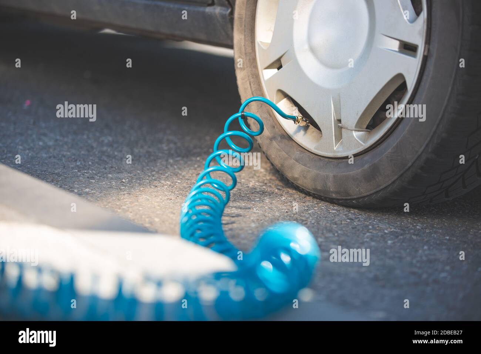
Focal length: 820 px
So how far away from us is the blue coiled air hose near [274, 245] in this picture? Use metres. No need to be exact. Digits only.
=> 1.4
